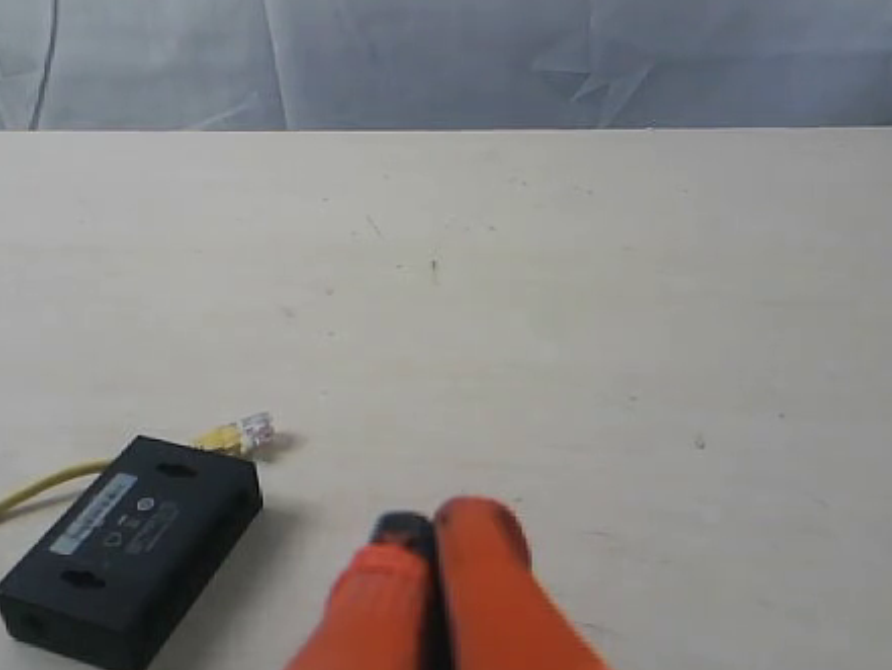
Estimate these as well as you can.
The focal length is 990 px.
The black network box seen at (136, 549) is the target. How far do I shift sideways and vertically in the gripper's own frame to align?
10 cm to the left / 12 cm down

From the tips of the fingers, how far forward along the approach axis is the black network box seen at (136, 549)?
20 cm

